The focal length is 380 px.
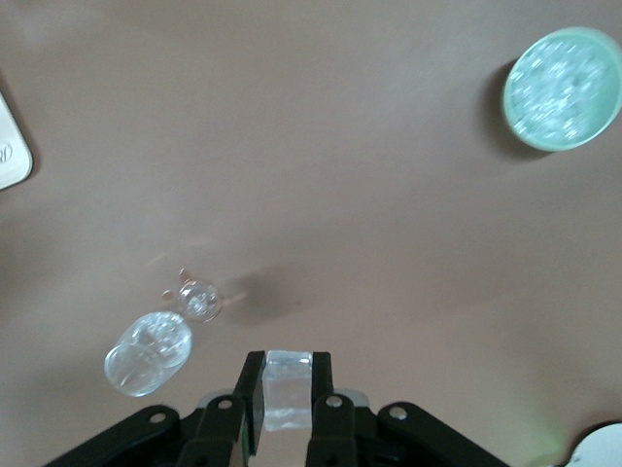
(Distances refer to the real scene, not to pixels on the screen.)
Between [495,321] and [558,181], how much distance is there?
0.720 ft

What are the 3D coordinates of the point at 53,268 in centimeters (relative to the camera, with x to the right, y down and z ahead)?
(-41.8, 5.3, 60.1)

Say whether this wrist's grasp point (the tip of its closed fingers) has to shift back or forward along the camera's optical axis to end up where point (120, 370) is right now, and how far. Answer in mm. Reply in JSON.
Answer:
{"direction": "forward", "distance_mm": 247}

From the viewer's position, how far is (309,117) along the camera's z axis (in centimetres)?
52.4

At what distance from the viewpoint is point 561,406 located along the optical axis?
583 millimetres

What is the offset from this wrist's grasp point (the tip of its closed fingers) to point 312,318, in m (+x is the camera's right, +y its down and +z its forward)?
(0.010, 0.070, 0.420)

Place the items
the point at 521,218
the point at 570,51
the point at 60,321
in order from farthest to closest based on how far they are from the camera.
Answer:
the point at 60,321 > the point at 521,218 > the point at 570,51

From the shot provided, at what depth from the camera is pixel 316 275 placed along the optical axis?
0.570 meters

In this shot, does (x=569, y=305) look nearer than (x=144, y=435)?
No

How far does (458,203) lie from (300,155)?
0.767 feet

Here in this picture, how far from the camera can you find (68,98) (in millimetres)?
545

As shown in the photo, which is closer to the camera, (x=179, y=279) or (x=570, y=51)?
(x=570, y=51)

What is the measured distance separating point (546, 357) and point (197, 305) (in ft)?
1.784

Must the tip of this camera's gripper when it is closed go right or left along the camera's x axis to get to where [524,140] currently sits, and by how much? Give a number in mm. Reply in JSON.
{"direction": "right", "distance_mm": 272}

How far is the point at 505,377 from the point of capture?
1.904 ft

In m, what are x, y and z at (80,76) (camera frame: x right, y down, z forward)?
(-0.336, -0.229, 0.537)

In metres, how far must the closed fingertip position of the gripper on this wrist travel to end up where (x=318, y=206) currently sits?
0.398

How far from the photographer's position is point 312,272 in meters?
0.569

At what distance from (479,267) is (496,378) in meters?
0.186

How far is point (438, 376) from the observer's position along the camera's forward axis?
58.8cm

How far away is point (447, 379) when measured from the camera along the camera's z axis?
589mm

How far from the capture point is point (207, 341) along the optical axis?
607mm

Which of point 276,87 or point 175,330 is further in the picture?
point 276,87

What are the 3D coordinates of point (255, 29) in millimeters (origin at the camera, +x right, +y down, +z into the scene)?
(-79, -278, 506)

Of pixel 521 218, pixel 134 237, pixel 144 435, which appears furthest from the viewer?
pixel 134 237

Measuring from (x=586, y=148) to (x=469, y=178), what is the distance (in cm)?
15.7

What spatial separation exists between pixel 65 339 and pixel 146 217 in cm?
26.4
